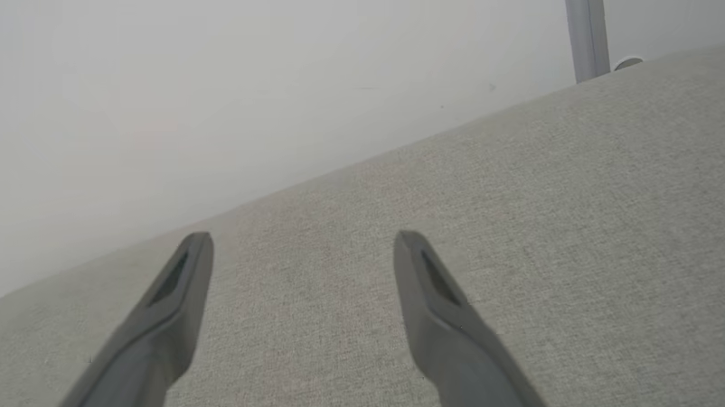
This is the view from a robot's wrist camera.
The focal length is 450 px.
Operator: Kindly provide the distance between the surface at column 353, row 212 and the surface at column 634, row 258. No need to be exact.
Robot: 19 centimeters
Operator: Kindly provide the distance between the surface at column 565, row 46 and the surface at column 476, row 76. No need to be exact.
Robot: 11 centimeters
Operator: Kindly provide the distance between the surface at column 19, row 395 and the surface at column 61, row 69. No need to be exact.
Robot: 40 centimeters
